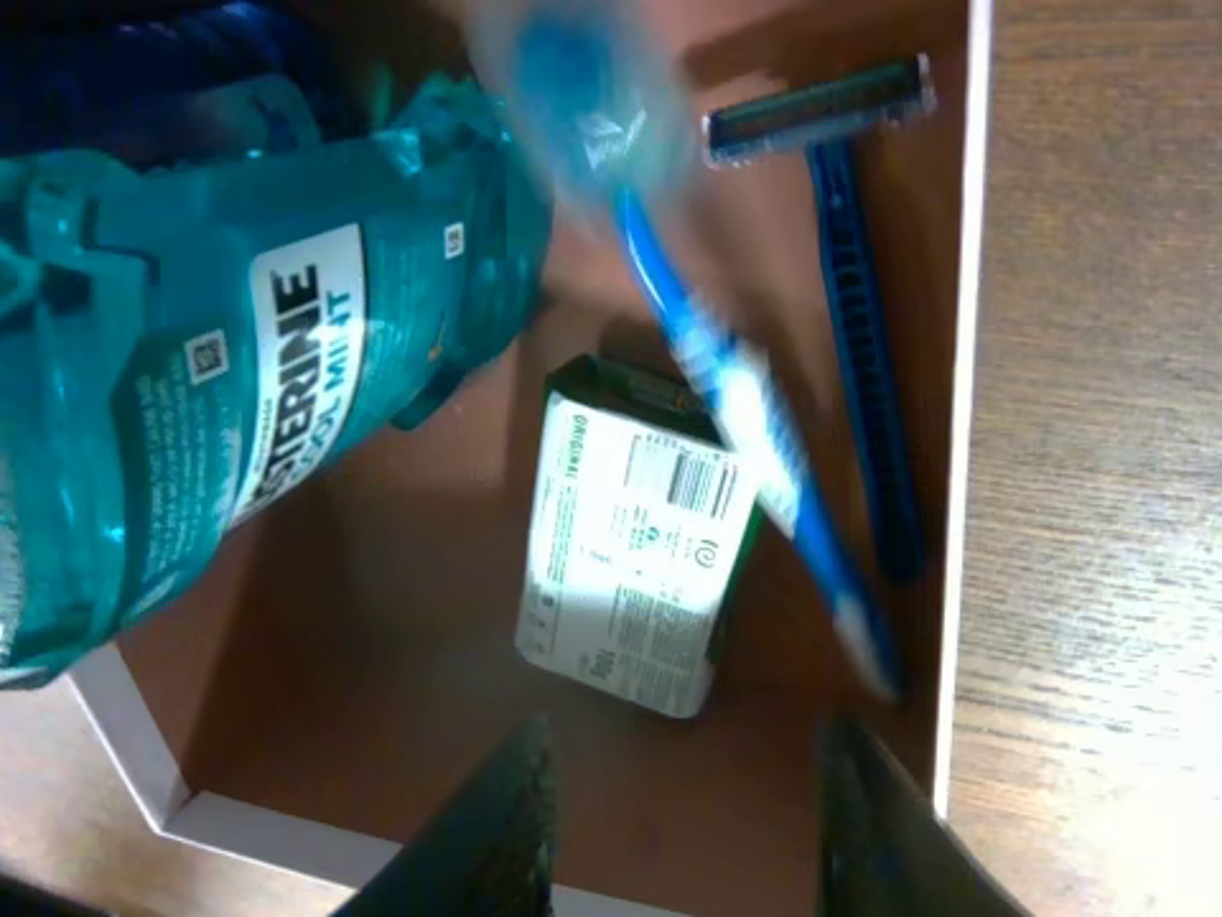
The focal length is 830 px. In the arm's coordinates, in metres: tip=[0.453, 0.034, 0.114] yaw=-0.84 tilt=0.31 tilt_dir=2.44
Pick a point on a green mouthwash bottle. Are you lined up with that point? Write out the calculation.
Green mouthwash bottle: pixel (146, 334)
Spot straight below the gripper: (818, 383)
Offset right in the picture ≈ -0.065 m
Offset up in the picture ≈ 0.043 m
Picture right, in the arm's axes = (cos(yaw), sin(yaw)) = (cos(-0.84), sin(-0.84)) = (0.667, -0.745)
Picture up, in the arm's axes = (-sin(yaw), cos(yaw)) = (0.745, 0.667)
Move = offset right × picture right + offset up × picture up = -0.065 × (0.667, -0.745) + 0.043 × (0.745, 0.667) = (-0.011, 0.077) m
Goal = tip + move = (0.453, 0.034) + (-0.011, 0.077) = (0.442, 0.111) m
Length of the move = √((-0.011)² + 0.077²) = 0.078 m
Lined up (within 0.02 m)? 0.078 ≥ 0.02, so no
